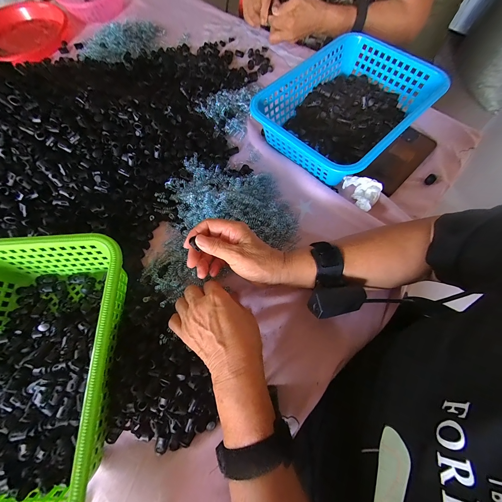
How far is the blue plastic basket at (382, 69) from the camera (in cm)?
42.1
